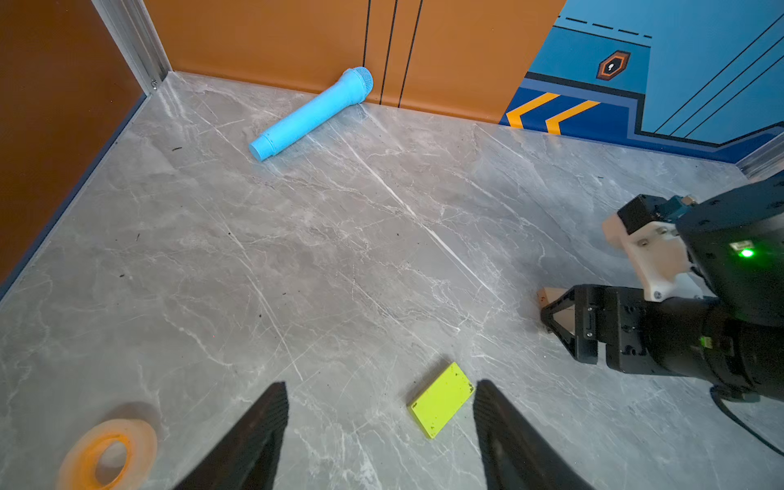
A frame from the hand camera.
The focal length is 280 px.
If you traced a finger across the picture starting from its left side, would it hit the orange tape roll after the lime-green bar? No.
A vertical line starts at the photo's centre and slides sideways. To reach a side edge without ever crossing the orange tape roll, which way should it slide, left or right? Right.
